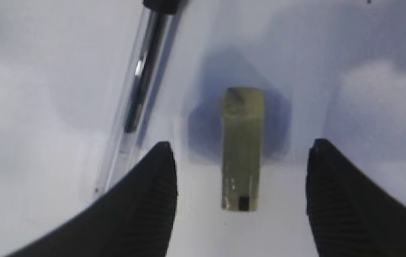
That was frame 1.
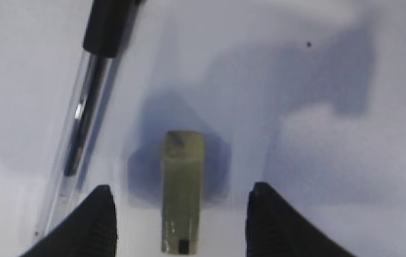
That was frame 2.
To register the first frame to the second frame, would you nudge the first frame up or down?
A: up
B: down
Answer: B
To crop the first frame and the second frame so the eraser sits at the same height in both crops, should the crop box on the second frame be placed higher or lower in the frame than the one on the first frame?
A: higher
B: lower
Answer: B
